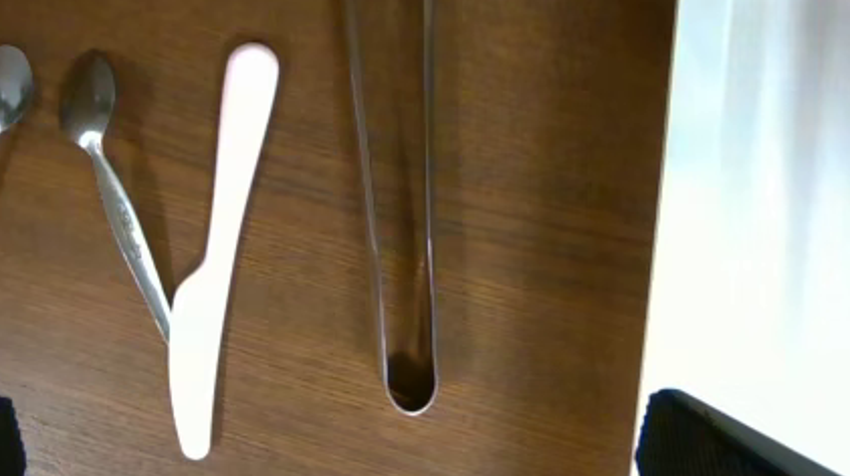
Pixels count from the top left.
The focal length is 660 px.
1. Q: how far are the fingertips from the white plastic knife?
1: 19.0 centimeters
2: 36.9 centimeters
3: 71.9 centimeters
1: 19.0 centimeters
